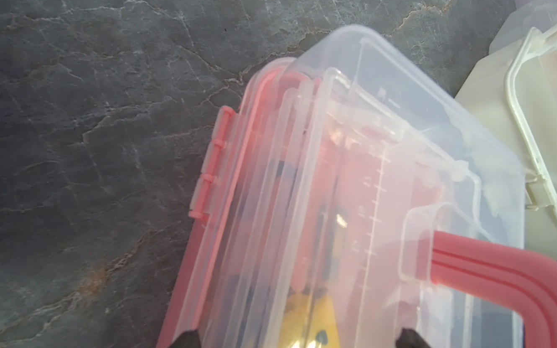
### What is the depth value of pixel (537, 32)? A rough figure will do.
About 35 cm from the camera.

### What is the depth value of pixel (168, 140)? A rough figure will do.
About 19 cm from the camera.

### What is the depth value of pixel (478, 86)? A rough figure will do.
About 33 cm from the camera.

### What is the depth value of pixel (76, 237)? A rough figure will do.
About 15 cm from the camera.

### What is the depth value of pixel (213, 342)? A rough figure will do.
About 11 cm from the camera.

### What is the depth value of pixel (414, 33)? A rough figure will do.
About 34 cm from the camera.

